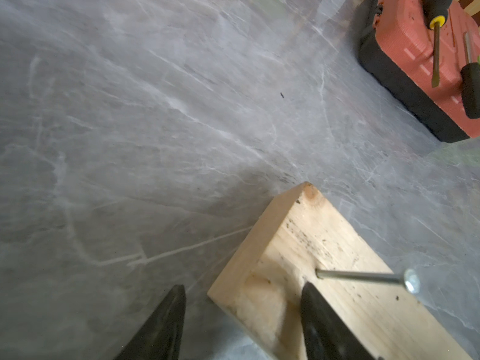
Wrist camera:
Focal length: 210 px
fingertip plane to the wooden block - 0.9 inches
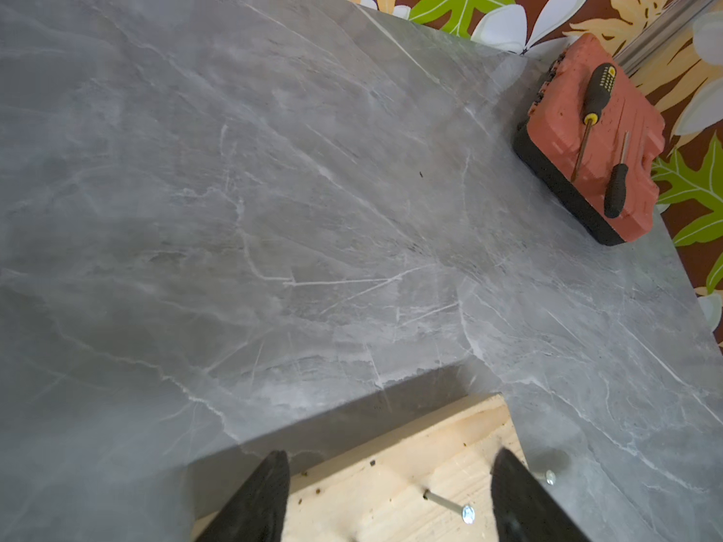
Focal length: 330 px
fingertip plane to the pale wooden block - 1.8 inches
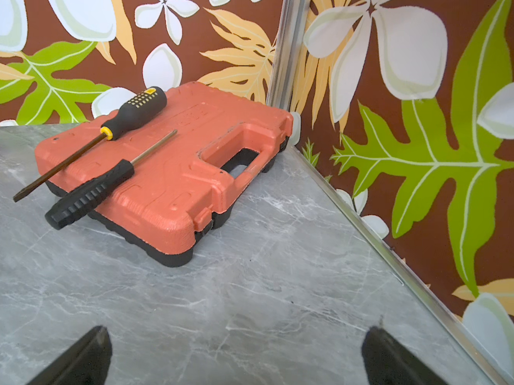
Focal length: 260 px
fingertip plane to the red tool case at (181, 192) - 5.4 inches
